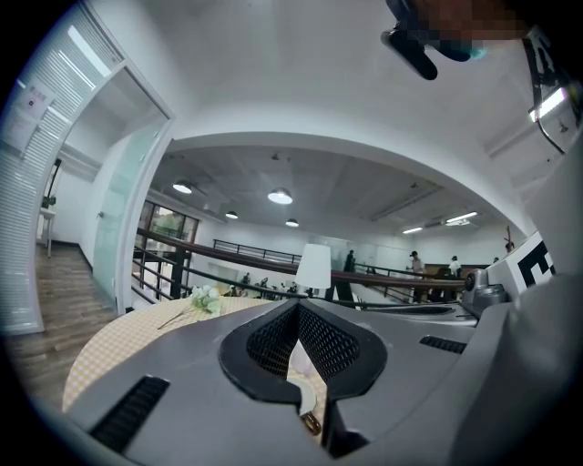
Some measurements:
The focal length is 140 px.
What distance separates the point at (x=303, y=127) from the camera? Tell me briefly.
Answer: About 44 inches from the camera.
distance the point at (x=271, y=125) and the point at (x=374, y=157)
Tell me briefly.
Answer: Straight line: 42 inches.
Is the point at (x=180, y=184) nearer than 70 inches to the camera or not?
Answer: no
